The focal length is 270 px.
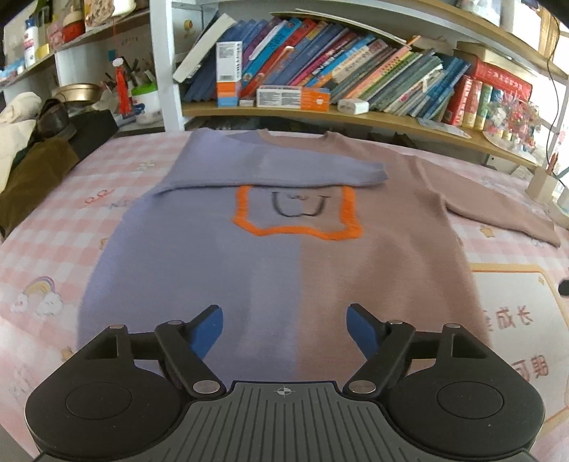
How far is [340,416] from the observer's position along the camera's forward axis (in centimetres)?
5.0

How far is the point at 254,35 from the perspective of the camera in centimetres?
41.7

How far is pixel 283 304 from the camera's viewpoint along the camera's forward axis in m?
0.200

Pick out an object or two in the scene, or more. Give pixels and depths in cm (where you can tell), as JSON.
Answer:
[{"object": "flat lilac-and-mauve sweater", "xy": [285, 256], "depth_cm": 23.1}, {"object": "shelf", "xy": [356, 119], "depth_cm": 46.7}, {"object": "pink checked tabletop", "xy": [53, 249]}]

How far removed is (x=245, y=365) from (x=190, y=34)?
2.335 feet

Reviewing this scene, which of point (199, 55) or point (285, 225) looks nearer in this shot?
point (285, 225)

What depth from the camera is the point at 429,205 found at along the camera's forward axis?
0.308 m

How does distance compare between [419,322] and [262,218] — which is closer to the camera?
[419,322]

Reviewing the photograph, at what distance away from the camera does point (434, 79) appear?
0.427 m

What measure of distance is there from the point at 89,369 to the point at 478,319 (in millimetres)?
267

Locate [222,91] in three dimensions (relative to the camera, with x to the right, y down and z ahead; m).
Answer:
(-0.127, -0.309, 0.460)

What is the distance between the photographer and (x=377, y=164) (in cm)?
36.6

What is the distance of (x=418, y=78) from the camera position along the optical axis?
1.420 feet

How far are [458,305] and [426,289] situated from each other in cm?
3.6

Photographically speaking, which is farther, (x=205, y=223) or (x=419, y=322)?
(x=205, y=223)

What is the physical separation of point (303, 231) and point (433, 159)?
0.362m

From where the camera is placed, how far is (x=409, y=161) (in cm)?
40.2

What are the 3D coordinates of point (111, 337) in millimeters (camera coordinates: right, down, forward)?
(-63, 33, 78)
